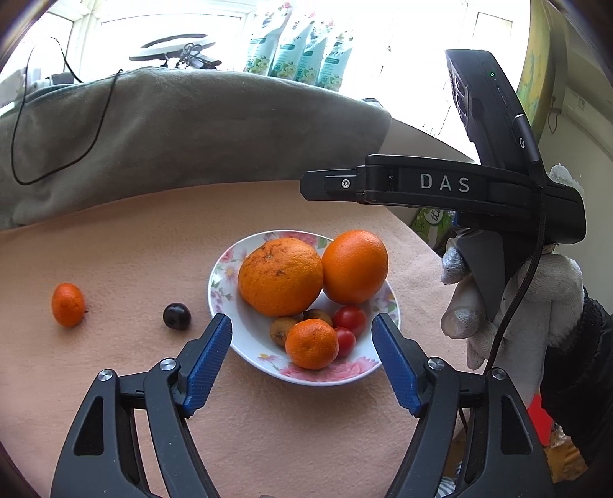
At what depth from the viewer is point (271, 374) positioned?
139 mm

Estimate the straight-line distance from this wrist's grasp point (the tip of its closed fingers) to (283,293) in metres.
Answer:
0.047

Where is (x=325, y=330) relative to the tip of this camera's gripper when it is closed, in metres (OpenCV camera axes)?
(0.016, 0.016, 0.022)

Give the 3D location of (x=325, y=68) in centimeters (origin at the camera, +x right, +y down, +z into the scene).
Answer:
(5.9, -45.8, 44.5)

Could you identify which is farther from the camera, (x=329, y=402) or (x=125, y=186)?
(x=125, y=186)

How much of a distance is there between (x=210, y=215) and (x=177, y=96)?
0.169 meters

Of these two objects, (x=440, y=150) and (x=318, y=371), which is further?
(x=440, y=150)

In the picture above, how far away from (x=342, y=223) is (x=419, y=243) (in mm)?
148

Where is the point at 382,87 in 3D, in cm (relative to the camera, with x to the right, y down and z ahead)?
(50.6, -105.4, 114.9)

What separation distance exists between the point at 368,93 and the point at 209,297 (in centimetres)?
150.2

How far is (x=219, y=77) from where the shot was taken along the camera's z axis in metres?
0.228

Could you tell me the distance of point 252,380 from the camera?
0.160 m

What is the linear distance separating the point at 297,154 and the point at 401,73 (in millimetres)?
1415

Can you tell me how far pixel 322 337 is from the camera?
14.8 centimetres

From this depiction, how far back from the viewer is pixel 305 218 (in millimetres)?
348

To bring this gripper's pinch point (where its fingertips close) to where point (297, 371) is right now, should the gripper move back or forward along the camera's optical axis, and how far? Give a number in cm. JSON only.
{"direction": "forward", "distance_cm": 2.0}

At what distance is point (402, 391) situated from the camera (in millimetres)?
71

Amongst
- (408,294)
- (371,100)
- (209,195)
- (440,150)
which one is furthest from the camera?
(440,150)

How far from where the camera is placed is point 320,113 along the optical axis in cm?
33.8

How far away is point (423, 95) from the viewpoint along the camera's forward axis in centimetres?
131.0

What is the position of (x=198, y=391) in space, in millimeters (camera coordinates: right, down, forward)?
(-37, 49, 68)

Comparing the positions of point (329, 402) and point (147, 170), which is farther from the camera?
point (147, 170)

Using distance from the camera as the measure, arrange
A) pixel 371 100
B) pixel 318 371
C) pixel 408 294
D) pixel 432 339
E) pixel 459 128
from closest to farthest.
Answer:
pixel 318 371, pixel 432 339, pixel 408 294, pixel 371 100, pixel 459 128

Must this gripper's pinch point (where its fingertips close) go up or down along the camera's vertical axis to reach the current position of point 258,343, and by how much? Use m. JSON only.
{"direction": "down", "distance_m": 0.033}

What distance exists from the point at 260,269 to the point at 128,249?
6.85 inches

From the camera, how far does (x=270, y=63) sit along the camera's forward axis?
0.368 m

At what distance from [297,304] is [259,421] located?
0.314ft
